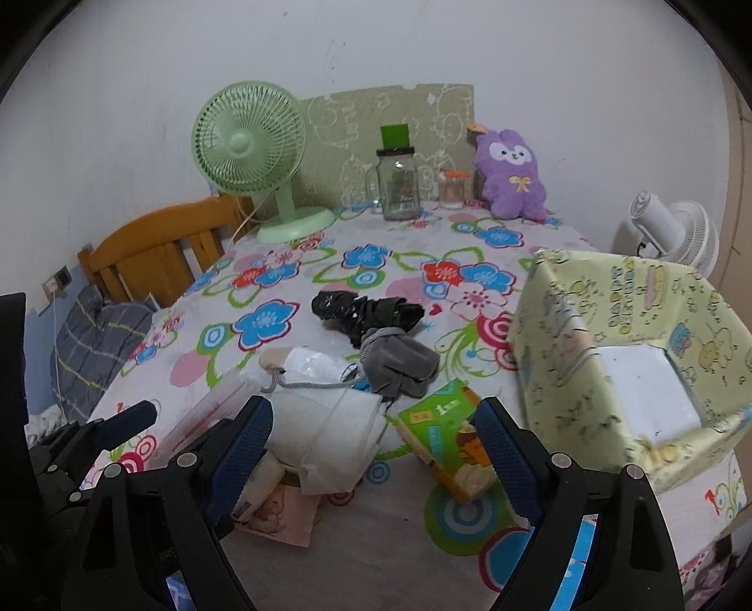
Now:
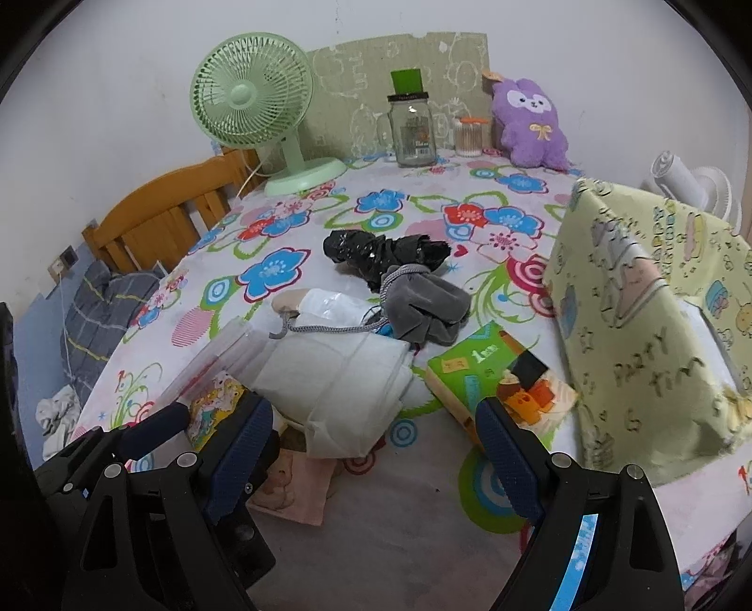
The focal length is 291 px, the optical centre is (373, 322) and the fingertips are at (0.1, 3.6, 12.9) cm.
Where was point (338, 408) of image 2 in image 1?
[325, 452]
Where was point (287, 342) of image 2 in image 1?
[277, 396]
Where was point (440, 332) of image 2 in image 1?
[411, 387]
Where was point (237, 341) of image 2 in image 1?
[236, 391]
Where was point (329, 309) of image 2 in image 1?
[311, 366]
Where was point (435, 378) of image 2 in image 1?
[405, 427]
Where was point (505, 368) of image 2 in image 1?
[465, 419]
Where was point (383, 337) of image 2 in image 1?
[360, 392]
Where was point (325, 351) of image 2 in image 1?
[311, 404]
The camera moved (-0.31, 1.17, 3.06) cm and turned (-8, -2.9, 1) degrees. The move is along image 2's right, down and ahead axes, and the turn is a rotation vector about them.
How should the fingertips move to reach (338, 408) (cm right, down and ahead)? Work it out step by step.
In image 1: (325, 452)
Lens distortion: small
Without the rotation = (325, 452) rotated by (8, 2.9, -1) degrees = (344, 406)
Parallax in x = 344 - 338 = 6 px, too small to triangulate
Estimated depth: about 14.1 cm
Right of the camera: about -1.8 cm
Down from the camera: about 4.4 cm
Offset = (right, down, depth) - fingertips = (-1.8, 4.4, 14.1) - (0.1, 3.6, 12.9) = (-1.9, 0.8, 1.2) cm
Between the fingers? maybe
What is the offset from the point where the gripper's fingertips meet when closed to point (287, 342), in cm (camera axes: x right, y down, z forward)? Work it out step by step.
In image 1: (277, 396)
Lens distortion: too large to triangulate
Estimated depth: about 18.0 cm
Right of the camera: about -5.5 cm
Down from the camera: about 1.3 cm
Offset = (right, down, depth) - fingertips = (-5.5, 1.3, 18.0) - (0.1, 3.6, 12.9) = (-5.6, -2.3, 5.1) cm
Between the fingers? no
